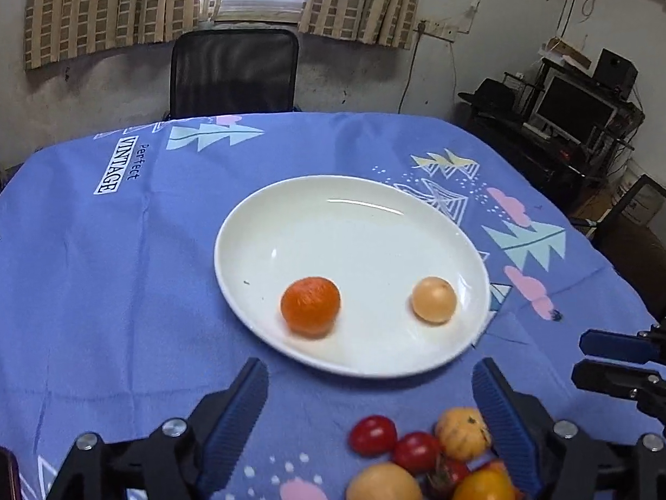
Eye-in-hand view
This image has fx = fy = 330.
Question: In a camera frame with z pointing forward, is the z-offset from the monitor to the tangerine at pixel (310, 304) negative or positive?
Answer: negative

Question: Suppose a hand passes sideways just in front of the lens, blocking the monitor earlier than the tangerine at pixel (310, 304). From which side, right or left, did it enter?
Answer: right

Question: Considering only the monitor and the tangerine at pixel (310, 304), is the monitor in the foreground or the background?
Answer: the background

Question: If an object sitting exactly at the photo's centre swapped places with the monitor, which way would the monitor move, left or right?
Answer: left

Question: If someone viewed this photo upside down, would the monitor look higher than the tangerine at pixel (310, 304) to them?
Answer: no

